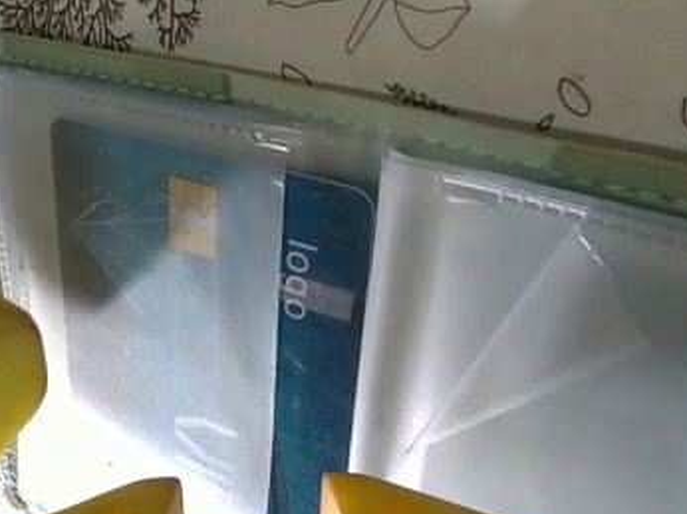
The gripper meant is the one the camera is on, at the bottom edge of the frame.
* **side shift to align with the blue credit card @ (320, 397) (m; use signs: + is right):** 0.01
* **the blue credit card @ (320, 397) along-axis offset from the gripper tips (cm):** 2
